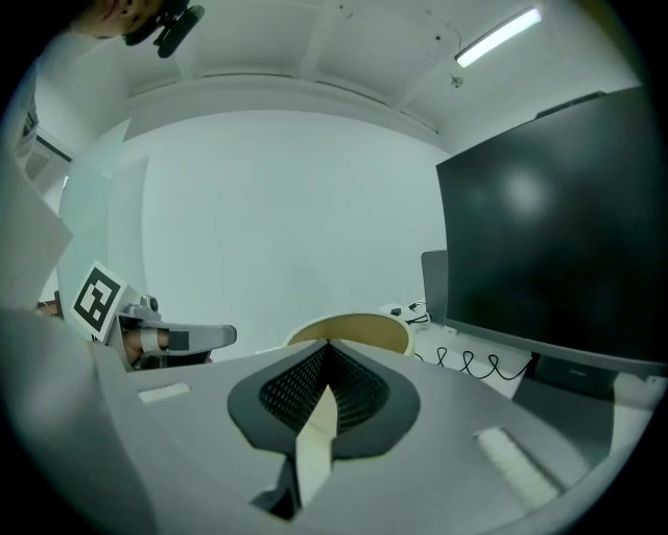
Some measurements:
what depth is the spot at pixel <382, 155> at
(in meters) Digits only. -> 1.47
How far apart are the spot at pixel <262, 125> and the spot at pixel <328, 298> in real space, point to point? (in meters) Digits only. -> 1.62
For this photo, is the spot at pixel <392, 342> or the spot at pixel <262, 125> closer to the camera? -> spot at pixel <392, 342>
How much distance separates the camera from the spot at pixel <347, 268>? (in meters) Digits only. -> 1.27
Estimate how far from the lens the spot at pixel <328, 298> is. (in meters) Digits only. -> 1.20
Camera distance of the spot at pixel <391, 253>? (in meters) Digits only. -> 1.42
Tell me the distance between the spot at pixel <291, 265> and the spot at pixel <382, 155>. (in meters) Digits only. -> 1.50
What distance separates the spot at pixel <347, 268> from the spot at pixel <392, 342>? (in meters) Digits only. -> 1.04
